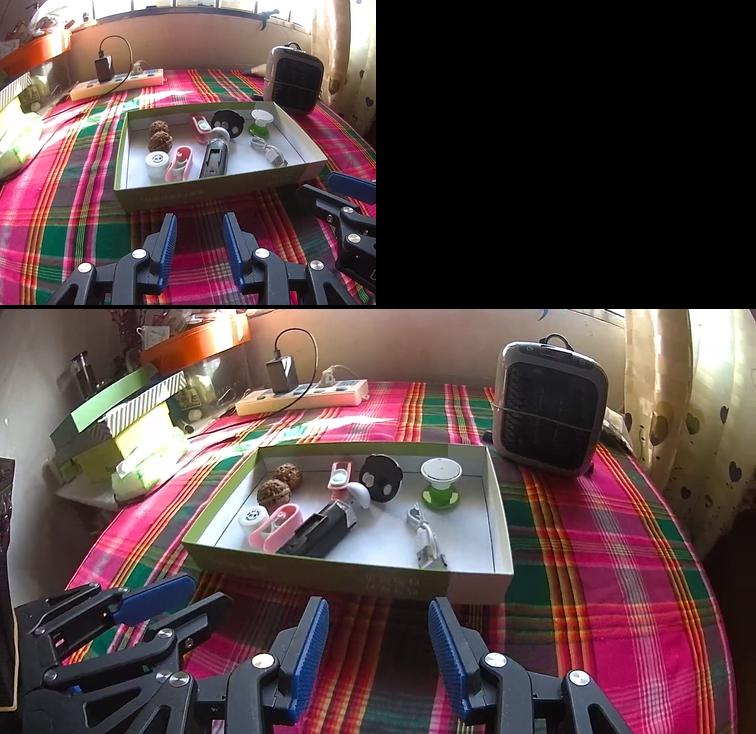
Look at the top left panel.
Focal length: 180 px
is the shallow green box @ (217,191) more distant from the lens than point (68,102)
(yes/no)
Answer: No
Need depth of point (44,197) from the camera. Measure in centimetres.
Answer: It's about 18.3 cm away.
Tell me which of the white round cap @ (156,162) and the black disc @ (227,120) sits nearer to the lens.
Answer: The white round cap, I think.
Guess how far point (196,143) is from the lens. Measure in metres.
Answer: Point (196,143) sits about 0.250 m away.
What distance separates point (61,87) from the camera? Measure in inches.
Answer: Its depth is about 19.0 in.
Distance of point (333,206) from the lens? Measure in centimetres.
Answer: Approximately 8.6 cm.
